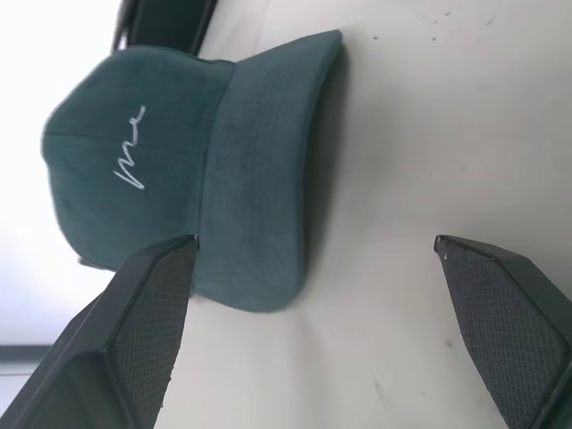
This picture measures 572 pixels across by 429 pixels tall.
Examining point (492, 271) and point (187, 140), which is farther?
point (187, 140)

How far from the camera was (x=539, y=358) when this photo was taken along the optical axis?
0.062 m

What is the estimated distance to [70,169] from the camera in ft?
0.705

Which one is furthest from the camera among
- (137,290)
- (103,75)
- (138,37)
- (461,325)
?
(138,37)

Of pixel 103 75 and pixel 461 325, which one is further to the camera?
pixel 103 75

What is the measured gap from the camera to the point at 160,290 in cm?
7.2

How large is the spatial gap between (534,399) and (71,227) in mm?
254

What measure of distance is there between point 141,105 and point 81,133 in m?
0.040

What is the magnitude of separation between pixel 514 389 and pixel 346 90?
14.6 centimetres

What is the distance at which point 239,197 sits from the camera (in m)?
0.179

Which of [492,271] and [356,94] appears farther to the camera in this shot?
[356,94]

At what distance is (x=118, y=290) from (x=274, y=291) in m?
0.114

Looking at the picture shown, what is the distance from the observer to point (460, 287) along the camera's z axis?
0.088 metres

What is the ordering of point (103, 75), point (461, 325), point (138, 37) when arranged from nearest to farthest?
1. point (461, 325)
2. point (103, 75)
3. point (138, 37)

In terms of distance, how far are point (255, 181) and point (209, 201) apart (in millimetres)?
35

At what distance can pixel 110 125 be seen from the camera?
0.209m

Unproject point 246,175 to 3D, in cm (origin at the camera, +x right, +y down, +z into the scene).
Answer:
(-2.0, -2.0, 17.7)

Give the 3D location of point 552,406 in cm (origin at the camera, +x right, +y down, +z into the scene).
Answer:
(4.5, 3.3, 5.9)

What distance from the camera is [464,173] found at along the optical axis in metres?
0.109

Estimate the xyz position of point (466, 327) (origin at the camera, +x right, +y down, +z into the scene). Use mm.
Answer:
(44, 28, 85)

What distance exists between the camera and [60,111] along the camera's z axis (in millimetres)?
221

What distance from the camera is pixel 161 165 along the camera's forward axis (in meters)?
0.203
